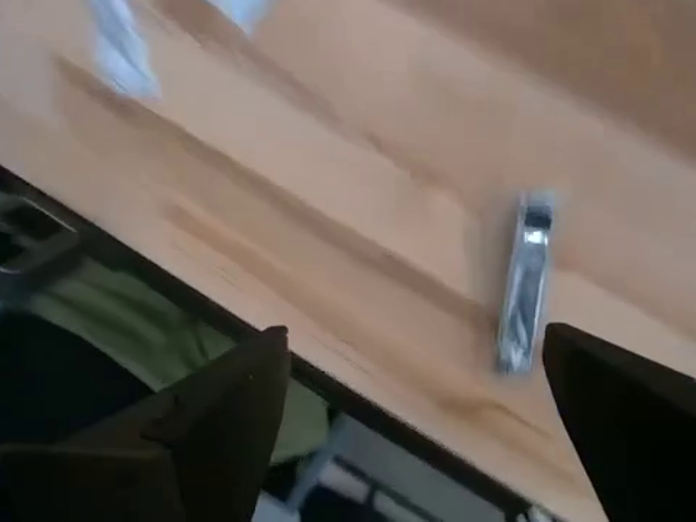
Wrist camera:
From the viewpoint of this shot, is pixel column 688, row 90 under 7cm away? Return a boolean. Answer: False
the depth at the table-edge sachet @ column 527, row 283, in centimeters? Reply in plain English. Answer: From the viewpoint of this photo, the table-edge sachet @ column 527, row 283 is 17.7cm away.
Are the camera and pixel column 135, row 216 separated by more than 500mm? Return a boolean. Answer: False
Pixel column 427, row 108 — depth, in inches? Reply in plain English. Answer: Pixel column 427, row 108 has a depth from the camera of 6.5in.
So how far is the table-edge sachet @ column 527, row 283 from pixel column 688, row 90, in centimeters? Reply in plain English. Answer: The direct distance between the table-edge sachet @ column 527, row 283 and pixel column 688, row 90 works out to 8.1cm.
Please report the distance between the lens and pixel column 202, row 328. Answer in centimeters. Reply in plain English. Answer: The estimated depth of pixel column 202, row 328 from the camera is 28.6cm.
